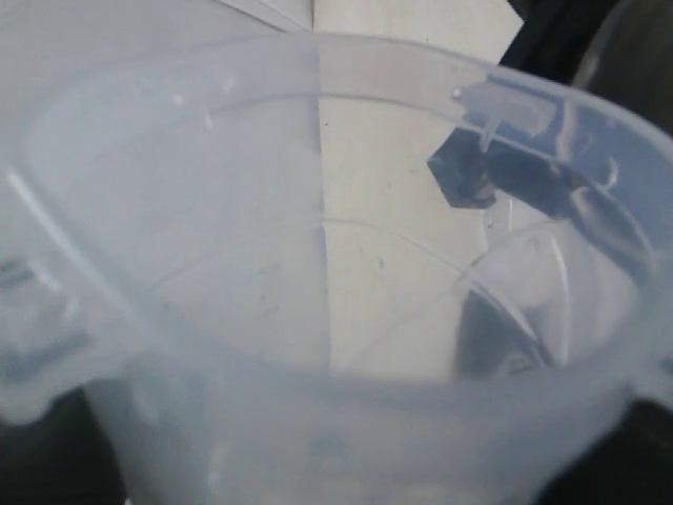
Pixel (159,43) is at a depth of 61.2 centimeters.
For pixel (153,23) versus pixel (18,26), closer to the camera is pixel (18,26).
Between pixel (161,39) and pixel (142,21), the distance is 3.0 centimeters.
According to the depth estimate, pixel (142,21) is 61.6 centimeters from the camera.
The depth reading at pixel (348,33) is 59.8 centimeters.
